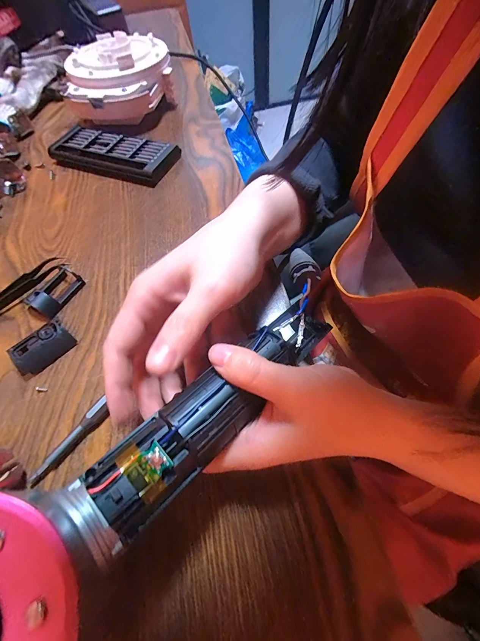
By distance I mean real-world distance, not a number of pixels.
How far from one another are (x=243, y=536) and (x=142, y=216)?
0.294m

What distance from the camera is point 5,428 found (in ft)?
0.666

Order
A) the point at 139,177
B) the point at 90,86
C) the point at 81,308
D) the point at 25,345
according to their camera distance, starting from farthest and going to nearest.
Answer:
1. the point at 90,86
2. the point at 139,177
3. the point at 81,308
4. the point at 25,345

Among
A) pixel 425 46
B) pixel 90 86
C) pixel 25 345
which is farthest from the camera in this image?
pixel 90 86

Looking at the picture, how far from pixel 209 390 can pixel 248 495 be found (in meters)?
0.079

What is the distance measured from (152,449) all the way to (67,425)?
4.47 inches

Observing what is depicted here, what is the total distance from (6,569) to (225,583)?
11.4cm

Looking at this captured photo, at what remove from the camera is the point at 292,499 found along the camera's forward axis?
0.566 feet

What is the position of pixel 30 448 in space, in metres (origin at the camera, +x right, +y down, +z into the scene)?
(-0.142, 0.086, 0.195)

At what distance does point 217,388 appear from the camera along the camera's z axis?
14.2 cm

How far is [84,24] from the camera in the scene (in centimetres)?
52.1

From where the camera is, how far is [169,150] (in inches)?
13.47

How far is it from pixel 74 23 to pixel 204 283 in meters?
0.684

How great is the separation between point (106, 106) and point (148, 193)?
15.2 cm

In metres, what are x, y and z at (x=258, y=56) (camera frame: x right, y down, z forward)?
(0.092, -1.322, 1.452)

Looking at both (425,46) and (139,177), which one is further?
(139,177)

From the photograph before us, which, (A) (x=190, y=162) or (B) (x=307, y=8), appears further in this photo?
(B) (x=307, y=8)

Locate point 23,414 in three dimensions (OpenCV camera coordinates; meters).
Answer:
(-0.156, 0.067, 0.207)

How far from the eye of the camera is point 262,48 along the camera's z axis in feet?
4.719

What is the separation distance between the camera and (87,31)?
0.506 m

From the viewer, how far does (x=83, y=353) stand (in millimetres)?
230

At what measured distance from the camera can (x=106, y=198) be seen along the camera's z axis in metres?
0.328

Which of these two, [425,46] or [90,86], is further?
[90,86]
